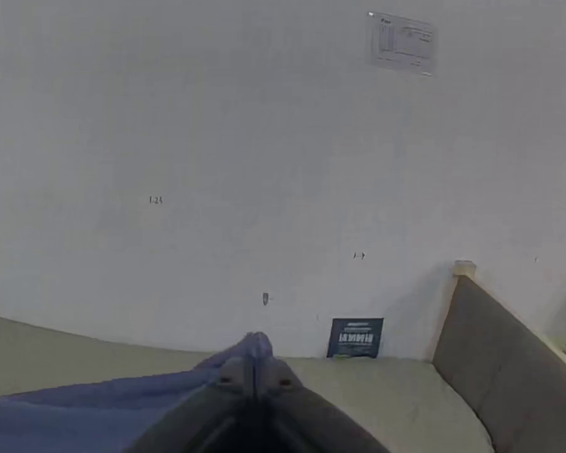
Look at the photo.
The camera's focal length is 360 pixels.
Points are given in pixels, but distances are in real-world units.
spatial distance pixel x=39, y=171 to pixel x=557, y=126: 1767 millimetres
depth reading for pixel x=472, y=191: 1049 millimetres
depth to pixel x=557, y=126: 1015 millimetres
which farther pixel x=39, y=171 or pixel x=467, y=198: Pixel x=467, y=198
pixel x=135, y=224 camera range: 983 millimetres
